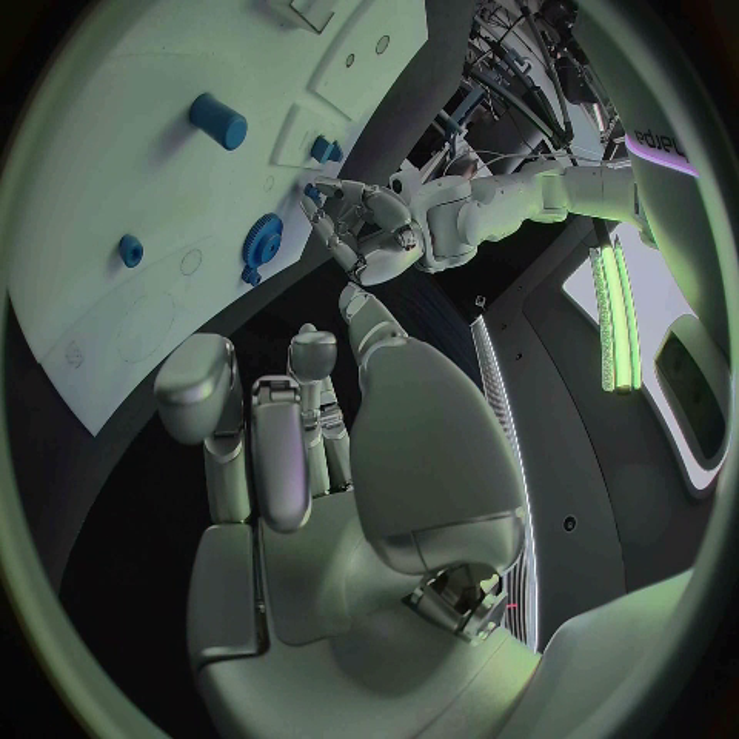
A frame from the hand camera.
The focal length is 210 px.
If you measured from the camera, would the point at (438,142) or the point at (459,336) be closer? point at (438,142)
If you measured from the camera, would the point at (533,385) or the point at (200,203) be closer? point at (200,203)
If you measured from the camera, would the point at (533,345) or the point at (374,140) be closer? point at (374,140)
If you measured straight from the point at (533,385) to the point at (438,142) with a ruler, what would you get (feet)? 6.6
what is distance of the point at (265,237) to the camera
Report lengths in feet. 0.7
